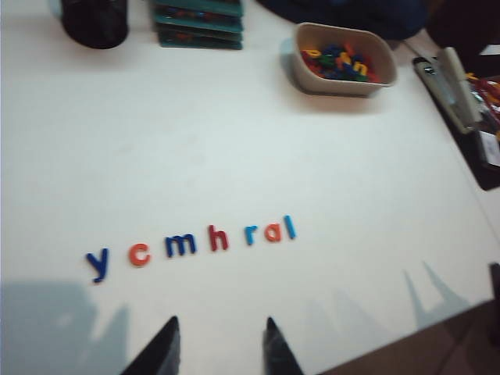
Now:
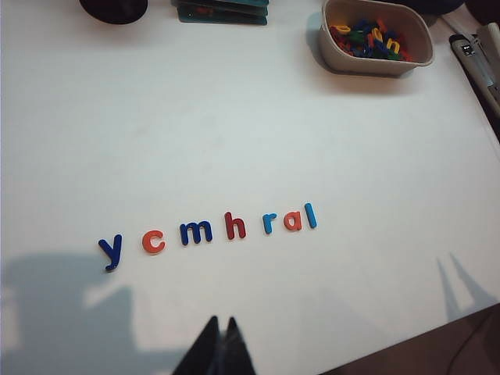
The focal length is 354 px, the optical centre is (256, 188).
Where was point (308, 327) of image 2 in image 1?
[290, 333]
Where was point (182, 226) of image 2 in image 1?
[167, 239]
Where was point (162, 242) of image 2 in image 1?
[148, 255]
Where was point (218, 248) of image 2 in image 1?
[202, 260]
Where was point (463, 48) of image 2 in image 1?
[425, 70]
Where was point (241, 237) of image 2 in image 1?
[224, 248]
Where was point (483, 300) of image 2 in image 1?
[456, 304]
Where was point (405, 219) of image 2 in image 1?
[378, 227]
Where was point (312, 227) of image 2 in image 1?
[291, 238]
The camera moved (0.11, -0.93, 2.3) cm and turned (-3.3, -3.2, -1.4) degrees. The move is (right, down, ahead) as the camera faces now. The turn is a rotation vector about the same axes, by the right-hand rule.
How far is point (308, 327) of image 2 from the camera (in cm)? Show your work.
Same point in image 1: (290, 333)
Lens distortion: small
With the camera's turn undone = (290, 333) rotated by (3.3, 3.2, 1.4) degrees = (306, 312)
Shift in y = 312 - 327 = -15 px
Pixels from centre = 312 - 188 = 124 px
Depth = (focal length * move down - pixels from centre * move ahead) / shift = (354 * (-0.93) - 124 * 2.3) / (-15) = (-329.22 - 285.2) / (-15) = -614.42 / (-15) = 41.0 cm
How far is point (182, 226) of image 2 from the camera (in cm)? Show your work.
Same point in image 1: (167, 239)
Lens distortion: small
With the camera's turn undone = (167, 239) rotated by (3.3, 3.2, 1.4) degrees = (187, 216)
Shift in y = 216 - 226 = -10 px
Pixels from centre = 216 - 188 = 28 px
Depth = (focal length * move down - pixels from centre * move ahead) / shift = (354 * (-0.93) - 28 * 2.3) / (-10) = (-329.22 - 64.4) / (-10) = -393.62 / (-10) = 39.4 cm
